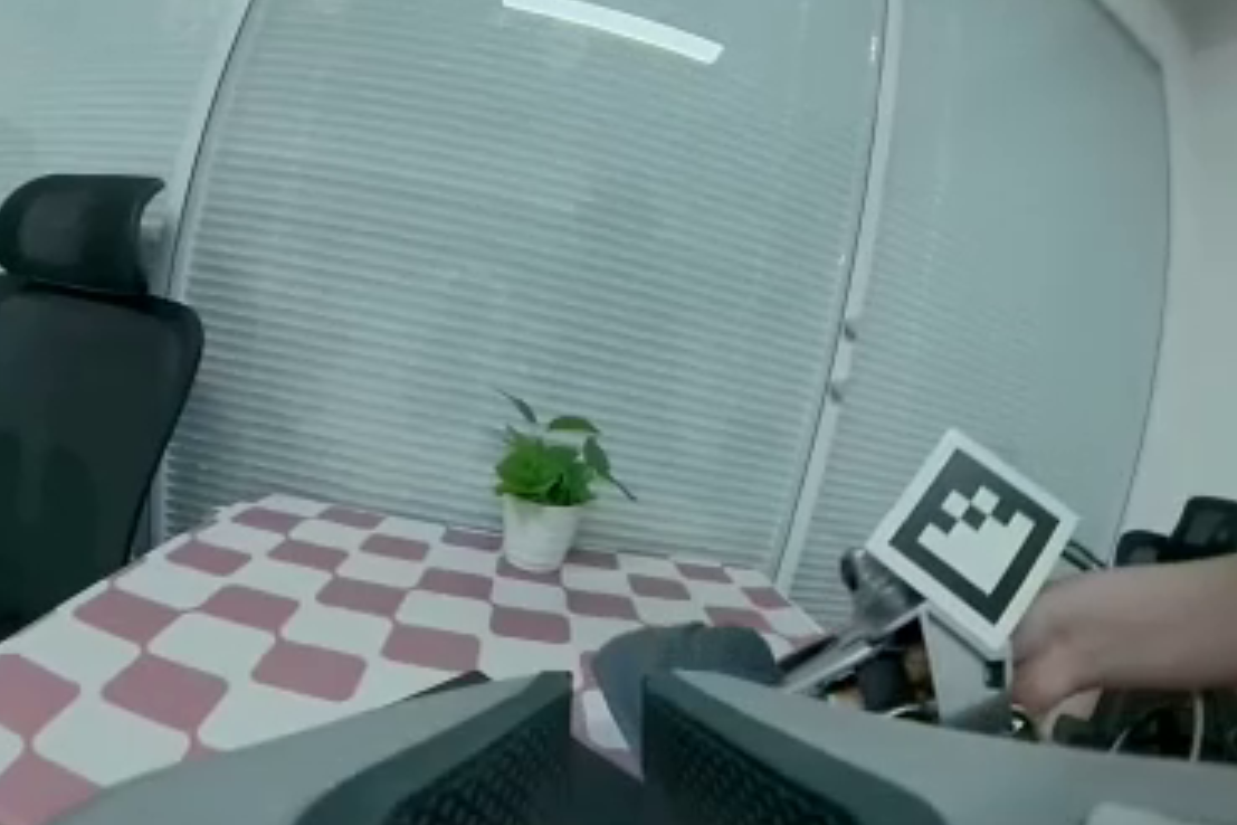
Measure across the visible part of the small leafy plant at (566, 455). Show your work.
Actual span ≈ 11.9 cm
Edge pixels: (563, 503), (570, 416)
Span in the image = √((570 - 563)² + (503 - 416)²) = 87 px
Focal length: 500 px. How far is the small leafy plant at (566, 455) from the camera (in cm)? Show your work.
Distance = focal length · actual span / span in the image = 500 · 11.9 / 87 = 68.4 cm
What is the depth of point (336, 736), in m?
0.074
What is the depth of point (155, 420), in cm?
53.0
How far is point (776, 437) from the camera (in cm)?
82.8
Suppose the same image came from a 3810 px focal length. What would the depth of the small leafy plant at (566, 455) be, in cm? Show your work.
Distance = focal length · actual span / span in the image = 3810 · 11.9 / 87 = 521.1 cm
